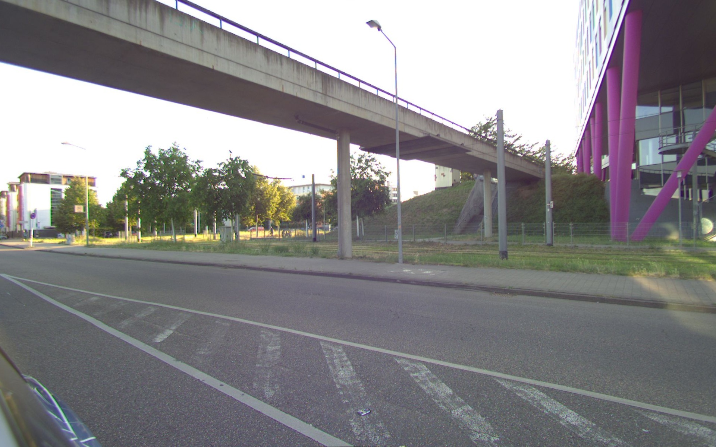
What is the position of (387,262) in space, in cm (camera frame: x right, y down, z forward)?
(137, 154, 1459)

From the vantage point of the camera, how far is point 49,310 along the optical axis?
6.77 m

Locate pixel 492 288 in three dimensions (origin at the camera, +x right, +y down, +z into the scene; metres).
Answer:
(3.42, 1.57, 9.07)

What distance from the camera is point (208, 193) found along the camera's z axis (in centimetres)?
2286

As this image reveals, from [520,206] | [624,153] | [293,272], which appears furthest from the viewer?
[520,206]

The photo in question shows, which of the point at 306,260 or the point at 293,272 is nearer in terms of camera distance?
the point at 293,272

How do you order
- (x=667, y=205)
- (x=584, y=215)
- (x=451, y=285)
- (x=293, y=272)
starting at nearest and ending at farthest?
(x=451, y=285), (x=293, y=272), (x=667, y=205), (x=584, y=215)

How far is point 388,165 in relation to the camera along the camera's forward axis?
1367 inches

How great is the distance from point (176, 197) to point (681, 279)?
100.0ft

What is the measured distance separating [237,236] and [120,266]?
12.3 meters

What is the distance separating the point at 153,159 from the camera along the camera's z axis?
28.3 m

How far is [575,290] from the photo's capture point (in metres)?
8.41

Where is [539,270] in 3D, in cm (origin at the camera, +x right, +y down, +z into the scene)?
(575, 144, 1143)

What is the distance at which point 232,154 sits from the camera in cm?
2889

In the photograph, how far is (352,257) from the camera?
57.6 feet

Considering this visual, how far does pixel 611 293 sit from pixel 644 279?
2265mm

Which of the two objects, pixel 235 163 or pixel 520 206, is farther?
pixel 520 206

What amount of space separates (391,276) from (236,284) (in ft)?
14.7

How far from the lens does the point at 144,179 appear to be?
28380mm

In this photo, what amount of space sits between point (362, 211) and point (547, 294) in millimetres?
29233

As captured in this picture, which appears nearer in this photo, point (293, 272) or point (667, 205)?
point (293, 272)

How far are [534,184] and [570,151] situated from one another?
38279 mm

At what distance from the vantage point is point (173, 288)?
31.1ft
